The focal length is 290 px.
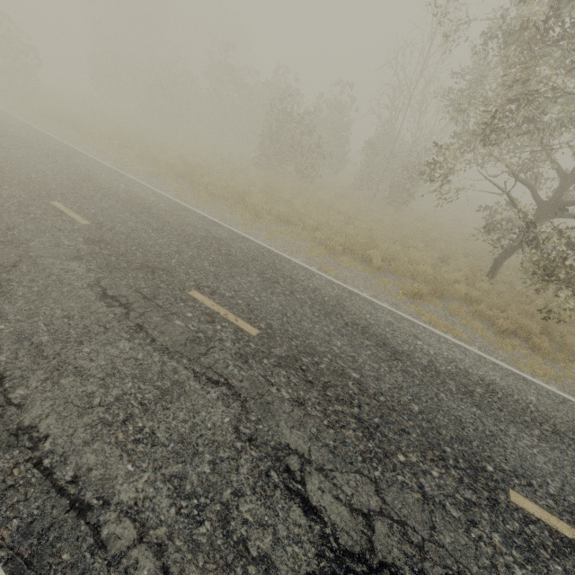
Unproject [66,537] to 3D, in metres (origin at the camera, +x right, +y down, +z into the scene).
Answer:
(-1.86, 2.10, 2.41)

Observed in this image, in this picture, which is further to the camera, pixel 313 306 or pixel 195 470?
pixel 313 306

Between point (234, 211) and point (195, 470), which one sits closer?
point (195, 470)

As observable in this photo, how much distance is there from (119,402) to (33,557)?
140cm

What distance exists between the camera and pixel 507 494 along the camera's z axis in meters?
3.68

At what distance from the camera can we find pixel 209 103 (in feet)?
92.9

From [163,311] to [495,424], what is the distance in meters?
5.84

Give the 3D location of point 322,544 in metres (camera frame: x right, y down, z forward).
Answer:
(0.33, 2.48, 2.78)

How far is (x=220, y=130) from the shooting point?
29797 millimetres

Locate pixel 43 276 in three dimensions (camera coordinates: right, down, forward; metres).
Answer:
(-4.18, -0.19, 4.93)

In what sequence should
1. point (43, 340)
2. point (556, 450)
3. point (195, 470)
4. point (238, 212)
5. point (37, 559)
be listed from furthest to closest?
point (238, 212) > point (556, 450) > point (43, 340) > point (195, 470) > point (37, 559)

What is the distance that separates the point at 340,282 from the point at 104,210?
21.8 ft

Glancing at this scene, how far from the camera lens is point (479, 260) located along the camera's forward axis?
13945 mm

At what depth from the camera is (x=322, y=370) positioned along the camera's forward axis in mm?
4707

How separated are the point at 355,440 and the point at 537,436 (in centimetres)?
341

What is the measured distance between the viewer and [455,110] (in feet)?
34.6

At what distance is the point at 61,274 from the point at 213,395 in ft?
12.0

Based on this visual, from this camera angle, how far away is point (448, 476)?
3.69m

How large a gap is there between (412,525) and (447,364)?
3515 mm

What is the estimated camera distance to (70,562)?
230cm

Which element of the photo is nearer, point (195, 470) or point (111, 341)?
point (195, 470)

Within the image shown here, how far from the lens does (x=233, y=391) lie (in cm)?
395

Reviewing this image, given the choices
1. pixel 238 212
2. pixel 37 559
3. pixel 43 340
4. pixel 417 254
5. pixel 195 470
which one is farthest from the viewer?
pixel 417 254
